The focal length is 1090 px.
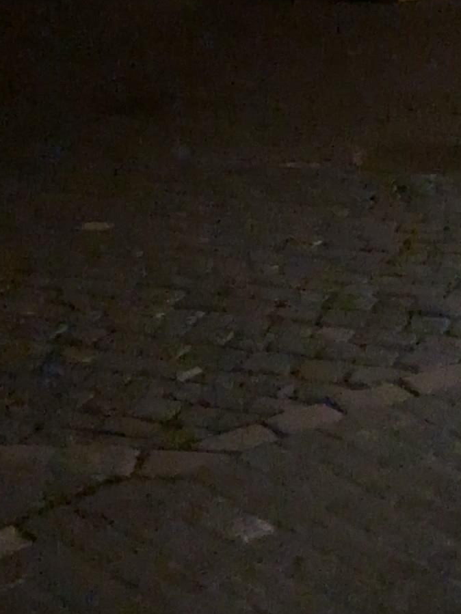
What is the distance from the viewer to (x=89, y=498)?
2481 millimetres

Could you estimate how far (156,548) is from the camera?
225cm

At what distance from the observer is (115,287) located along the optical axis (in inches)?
151

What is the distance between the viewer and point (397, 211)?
180 inches

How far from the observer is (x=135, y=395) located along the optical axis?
3014 mm

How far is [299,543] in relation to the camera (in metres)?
2.23

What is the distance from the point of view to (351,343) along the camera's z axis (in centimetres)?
326

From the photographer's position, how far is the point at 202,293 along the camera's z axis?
12.3ft
